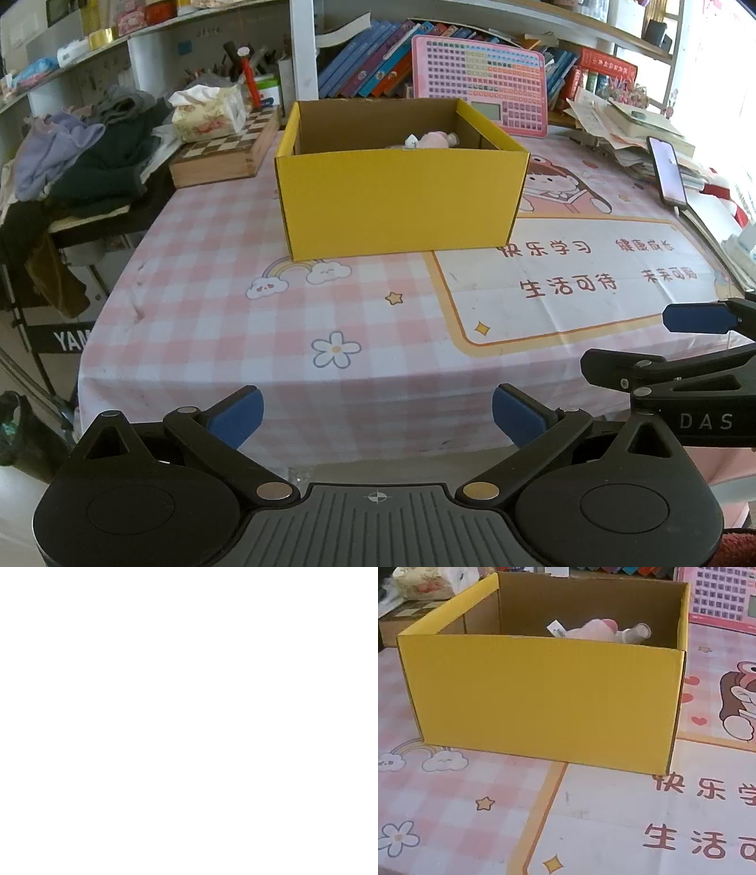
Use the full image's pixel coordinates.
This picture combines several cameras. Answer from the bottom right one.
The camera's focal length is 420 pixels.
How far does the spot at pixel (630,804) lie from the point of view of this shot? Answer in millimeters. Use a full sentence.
The camera sees the spot at pixel (630,804) at a depth of 335 mm.
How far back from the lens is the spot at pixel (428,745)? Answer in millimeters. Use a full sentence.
In this image, the depth of the spot at pixel (428,745) is roughly 414 mm.
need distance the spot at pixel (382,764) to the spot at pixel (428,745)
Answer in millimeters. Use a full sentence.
The 3D distance between the spot at pixel (382,764) and the spot at pixel (428,745) comes to 50 mm.
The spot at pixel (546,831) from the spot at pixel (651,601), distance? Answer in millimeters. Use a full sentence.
The estimated distance from the spot at pixel (651,601) to the spot at pixel (546,831) is 310 mm.
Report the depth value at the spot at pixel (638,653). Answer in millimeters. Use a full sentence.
Along the camera's viewing axis, the spot at pixel (638,653) is 304 mm out.
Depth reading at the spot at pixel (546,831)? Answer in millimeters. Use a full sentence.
The scene depth at the spot at pixel (546,831) is 313 mm.
